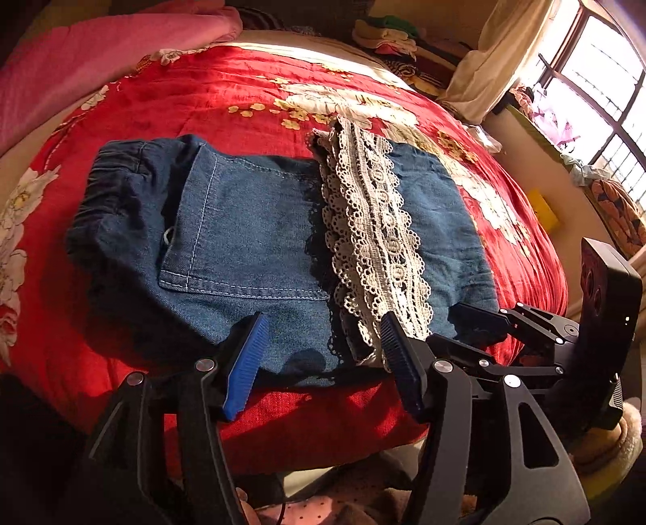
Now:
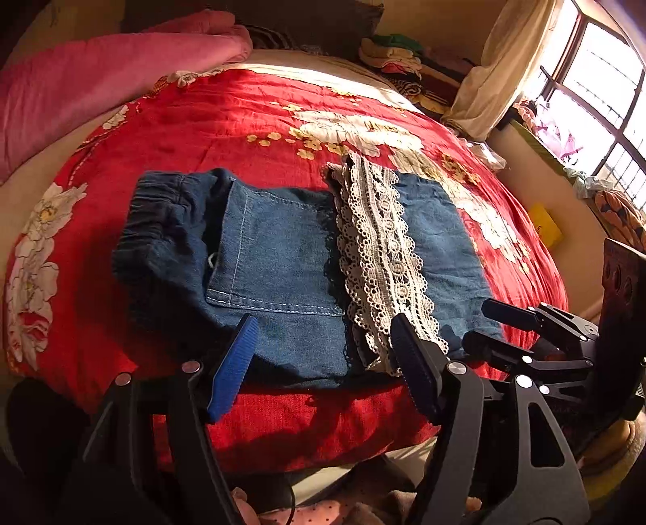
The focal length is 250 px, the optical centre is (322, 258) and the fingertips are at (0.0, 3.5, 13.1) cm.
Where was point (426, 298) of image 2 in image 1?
[423, 282]
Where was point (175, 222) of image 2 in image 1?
[130, 192]
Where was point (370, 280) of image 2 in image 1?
[363, 259]
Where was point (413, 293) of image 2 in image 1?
[410, 275]
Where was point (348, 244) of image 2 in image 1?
[335, 216]
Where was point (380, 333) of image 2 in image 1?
[376, 322]
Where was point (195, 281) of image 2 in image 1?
[145, 261]
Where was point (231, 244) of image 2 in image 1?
[190, 215]
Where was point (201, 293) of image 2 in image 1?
[153, 275]
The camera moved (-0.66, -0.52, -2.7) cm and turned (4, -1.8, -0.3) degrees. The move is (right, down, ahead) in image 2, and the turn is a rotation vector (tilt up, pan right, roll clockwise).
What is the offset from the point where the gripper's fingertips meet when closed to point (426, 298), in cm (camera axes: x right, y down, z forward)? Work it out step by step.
Match in image 1: (423, 282)
Lens distortion: small
Without the rotation = (423, 282) rotated by (-4, 1.8, 0.3) degrees = (433, 301)
Disparity in x = 433 - 426 = 7 px, too small to triangulate
Depth by eye: about 19.7 cm
Right of the camera: about 8.9 cm
Down from the camera: about 3.4 cm
Offset = (right, down, depth) - fingertips = (8.9, 3.4, 19.7) - (0.0, 3.5, 13.1) = (8.9, -0.1, 6.6) cm
If I closed now, would that point be between the fingertips? no
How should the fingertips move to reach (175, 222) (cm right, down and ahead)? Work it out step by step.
Match in image 1: (130, 192)
Lens distortion: too large to triangulate
Depth by eye: about 12.5 cm
Right of the camera: about -8.5 cm
Down from the camera: about -2.1 cm
Offset = (right, down, depth) - fingertips = (-8.5, -2.1, 12.5) - (0.0, 3.5, 13.1) = (-8.5, -5.6, -0.6) cm
If I closed now, would that point be between the fingertips? no
